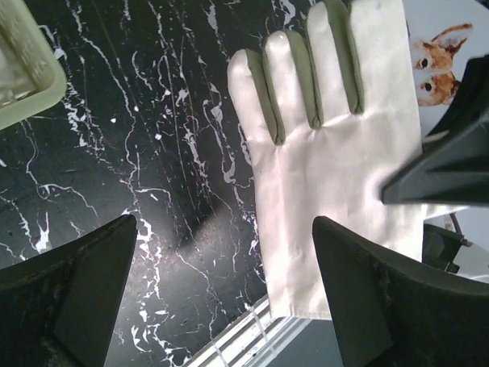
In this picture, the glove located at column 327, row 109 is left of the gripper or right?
Right
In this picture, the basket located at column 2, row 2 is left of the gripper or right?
Left
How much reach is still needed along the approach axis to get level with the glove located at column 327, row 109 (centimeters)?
12 centimeters
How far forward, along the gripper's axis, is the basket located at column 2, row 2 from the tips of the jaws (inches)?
6 inches
